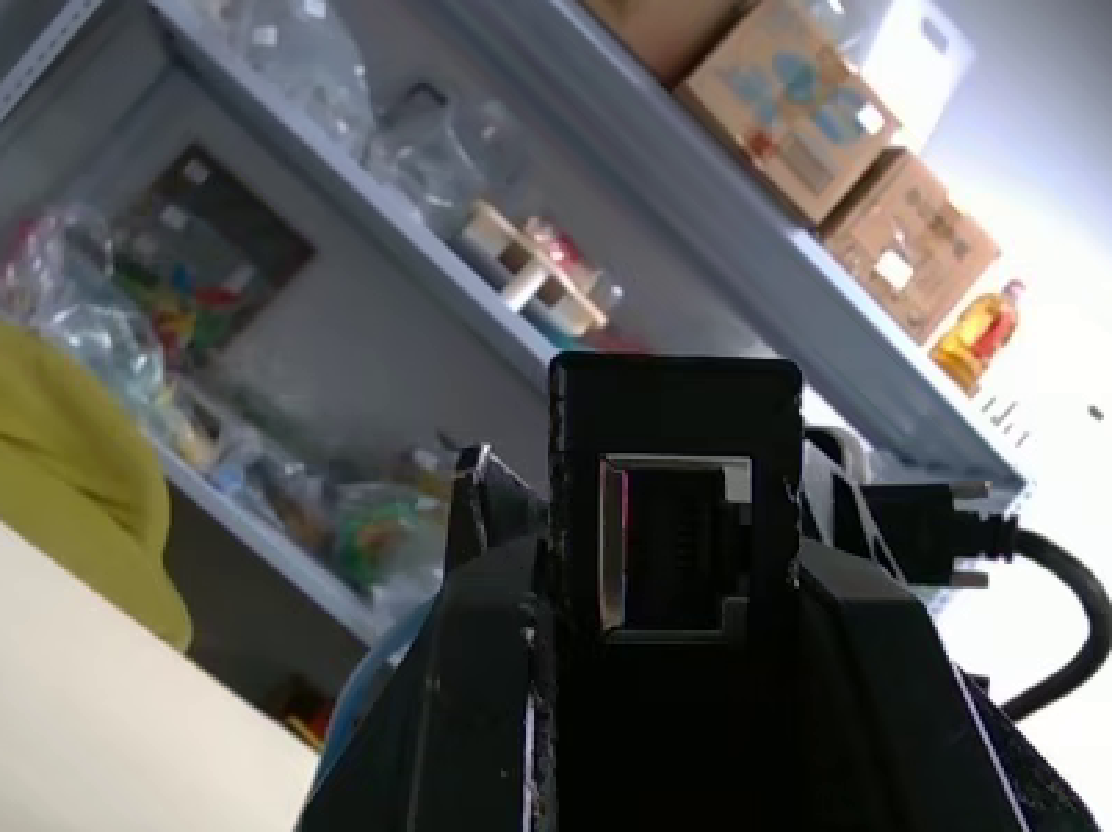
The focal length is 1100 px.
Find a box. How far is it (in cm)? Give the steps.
Position in the image: (775, 92)
Edges: (727, 37), (863, 170)
Size in the image = sqrt((863 - 727)^2 + (170 - 37)^2) = 190 px
True size: about 25.4 cm
Distance from the camera = focal length * true size / size in the image = 1100 * 25.4 / 190 = 147.1 cm
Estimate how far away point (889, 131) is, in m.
1.464
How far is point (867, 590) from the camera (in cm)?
8.4
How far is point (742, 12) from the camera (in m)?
1.439
